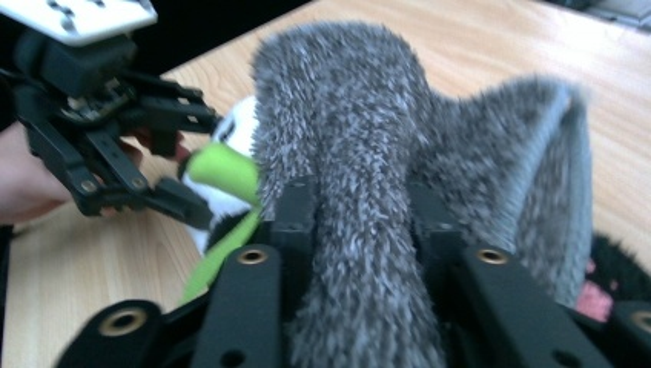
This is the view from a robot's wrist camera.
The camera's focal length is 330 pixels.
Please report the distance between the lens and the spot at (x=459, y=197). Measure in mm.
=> 110
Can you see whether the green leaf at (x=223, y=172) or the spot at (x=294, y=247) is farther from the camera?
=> green leaf at (x=223, y=172)
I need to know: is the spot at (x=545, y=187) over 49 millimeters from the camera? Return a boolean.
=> true
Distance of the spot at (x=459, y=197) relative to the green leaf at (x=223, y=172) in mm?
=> 89
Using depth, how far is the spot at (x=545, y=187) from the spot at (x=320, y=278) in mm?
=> 89
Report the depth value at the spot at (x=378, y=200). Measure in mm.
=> 81
